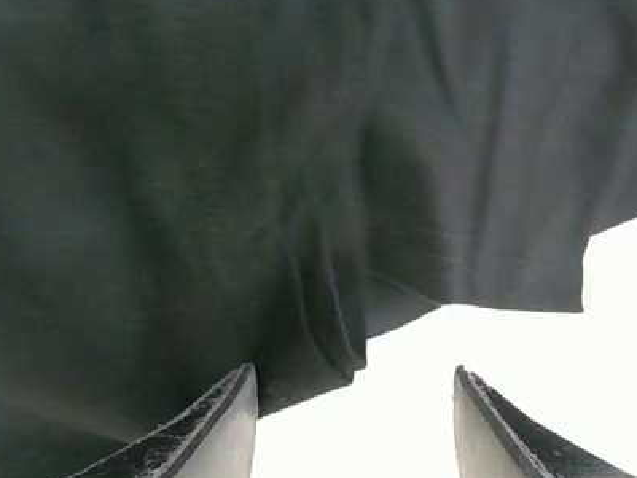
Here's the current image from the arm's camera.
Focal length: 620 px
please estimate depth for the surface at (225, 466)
0.105 m

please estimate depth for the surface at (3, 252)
0.120 m

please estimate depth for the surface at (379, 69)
0.153 m

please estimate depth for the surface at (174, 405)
0.153 m

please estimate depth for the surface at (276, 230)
0.153 m

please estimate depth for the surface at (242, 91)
0.131 m

